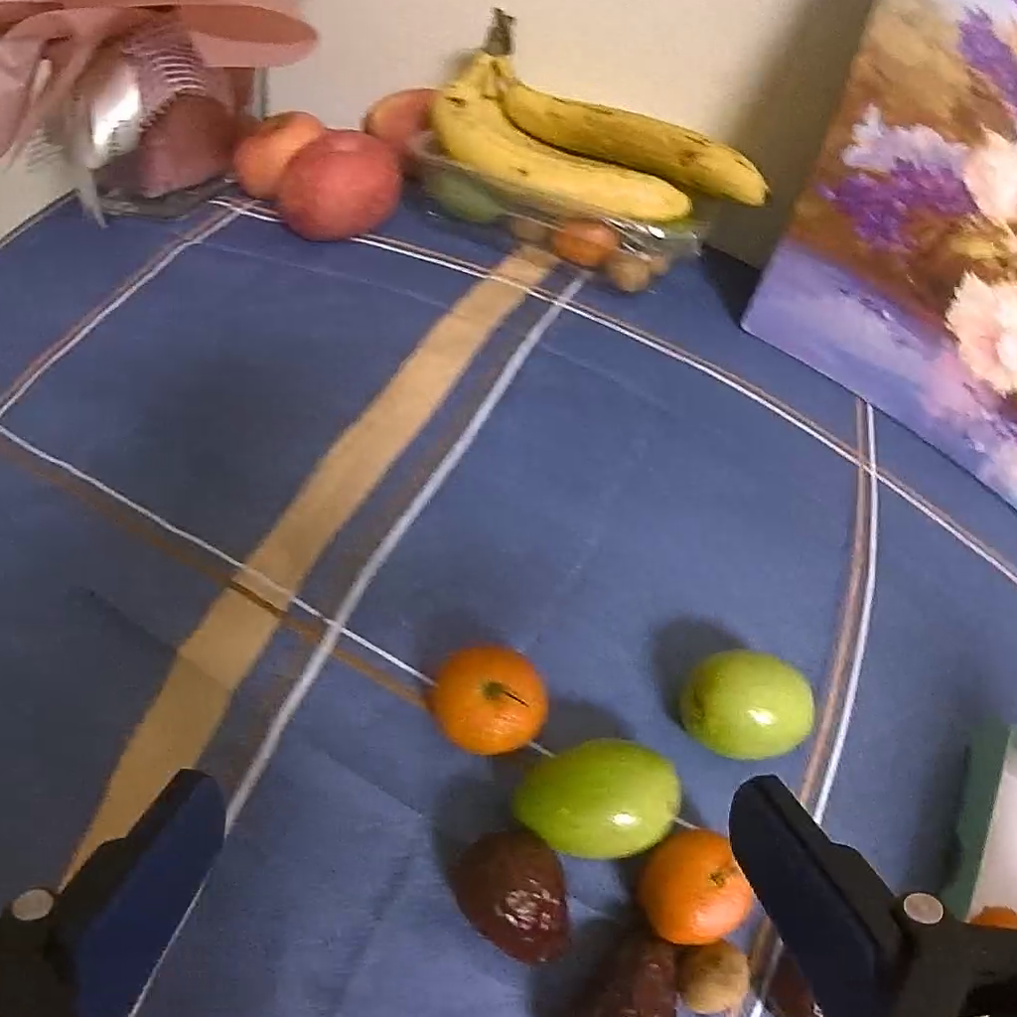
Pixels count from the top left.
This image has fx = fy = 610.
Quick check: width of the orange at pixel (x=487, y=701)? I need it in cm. ~3.4 centimeters.
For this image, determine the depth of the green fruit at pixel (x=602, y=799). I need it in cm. ~16.8 centimeters.
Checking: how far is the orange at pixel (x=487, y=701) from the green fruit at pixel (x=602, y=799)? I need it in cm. ~4.6 centimeters.
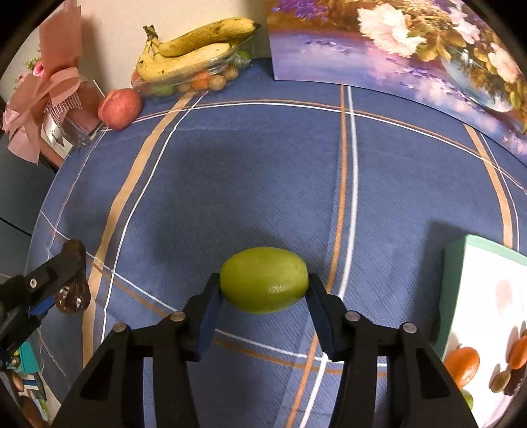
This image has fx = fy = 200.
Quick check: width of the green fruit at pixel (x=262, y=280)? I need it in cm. ~4.7 centimeters.
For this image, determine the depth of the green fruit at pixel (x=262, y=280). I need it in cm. ~9.6 centimeters.
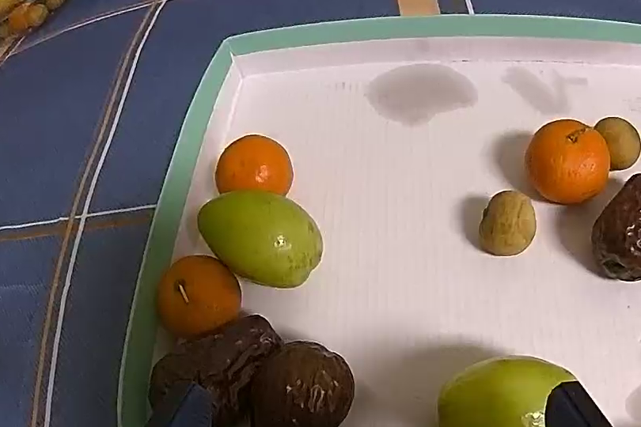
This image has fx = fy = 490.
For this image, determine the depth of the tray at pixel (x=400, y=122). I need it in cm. ~24.4 centimeters.
